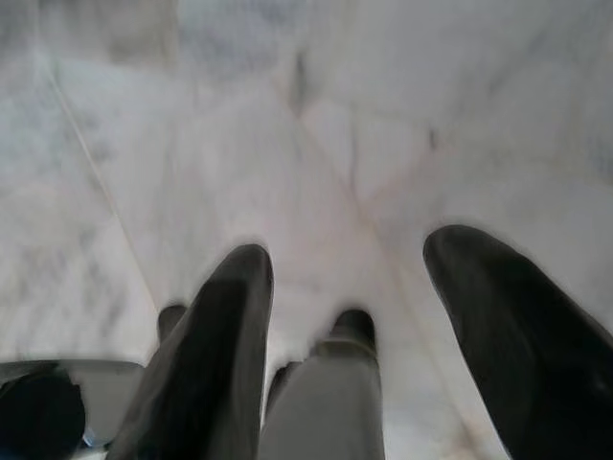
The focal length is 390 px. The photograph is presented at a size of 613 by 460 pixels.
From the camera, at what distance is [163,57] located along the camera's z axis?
2.351ft

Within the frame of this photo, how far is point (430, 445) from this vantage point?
586mm

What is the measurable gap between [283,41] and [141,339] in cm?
57.5

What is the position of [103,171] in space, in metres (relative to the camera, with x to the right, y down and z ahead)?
(-0.380, -0.105, 0.718)

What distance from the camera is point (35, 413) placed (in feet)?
0.974

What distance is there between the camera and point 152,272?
26.84 inches

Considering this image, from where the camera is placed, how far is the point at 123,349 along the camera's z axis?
68.3 cm

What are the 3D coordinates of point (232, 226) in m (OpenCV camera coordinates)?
(-0.129, -0.001, 0.662)

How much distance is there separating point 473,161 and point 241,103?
0.396 meters

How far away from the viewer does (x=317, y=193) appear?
0.640 metres

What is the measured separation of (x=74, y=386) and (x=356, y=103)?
1.756 ft

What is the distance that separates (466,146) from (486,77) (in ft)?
0.371

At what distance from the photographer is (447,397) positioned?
585mm

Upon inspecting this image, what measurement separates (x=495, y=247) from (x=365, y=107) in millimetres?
586

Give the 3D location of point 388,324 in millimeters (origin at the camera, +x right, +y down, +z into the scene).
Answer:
(127, 152, 606)

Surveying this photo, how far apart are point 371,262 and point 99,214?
502 mm

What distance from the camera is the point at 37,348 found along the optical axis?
0.717m

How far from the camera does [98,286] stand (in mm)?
700
